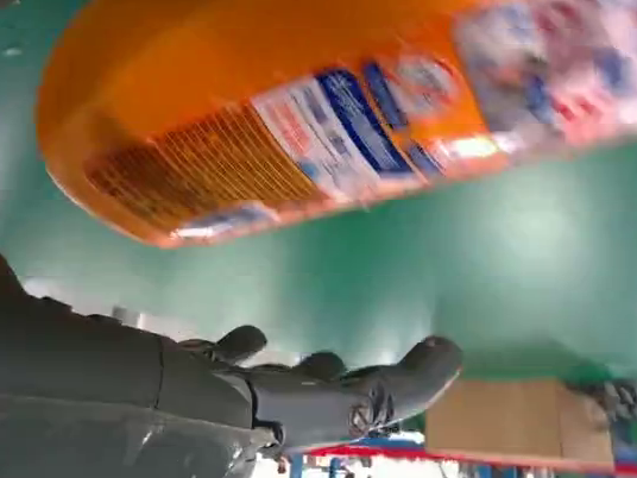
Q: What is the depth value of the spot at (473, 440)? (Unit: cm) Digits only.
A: 76.5
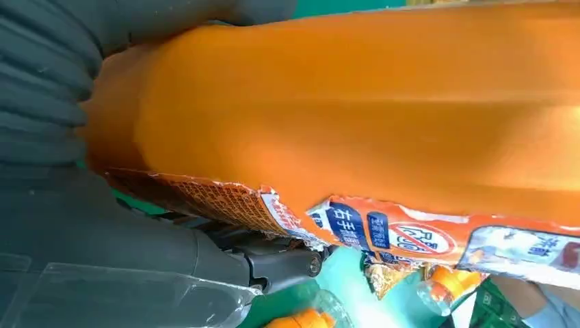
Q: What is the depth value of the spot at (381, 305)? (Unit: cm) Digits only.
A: 45.5
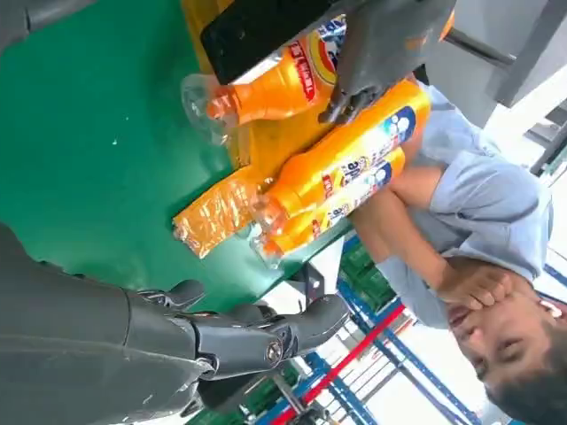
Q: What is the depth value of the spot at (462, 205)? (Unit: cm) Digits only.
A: 66.1
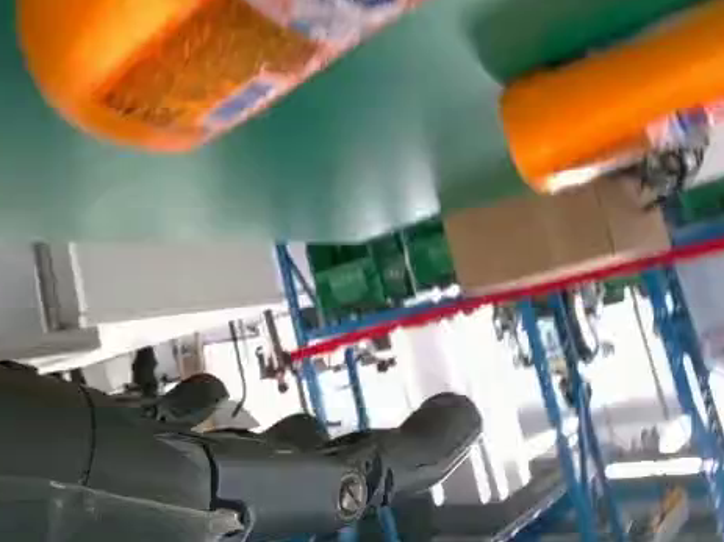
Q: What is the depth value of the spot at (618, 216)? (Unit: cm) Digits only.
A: 84.4
